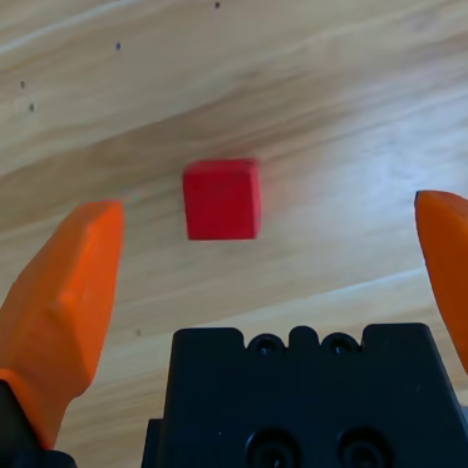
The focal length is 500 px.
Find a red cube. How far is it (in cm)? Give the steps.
Location: (220, 188)
Edge pixels: (185, 201), (259, 199)
Size in the image = √((259 − 185)² + (201 − 199)²) = 74 px
Real size ≈ 4.2 cm
Depth = focal length × real size ÷ size in the image = 500 × 4.2 ÷ 74 = 28.4 cm
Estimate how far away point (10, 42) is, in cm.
31.6
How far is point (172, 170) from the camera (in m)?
0.32
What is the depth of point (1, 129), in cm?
32.9
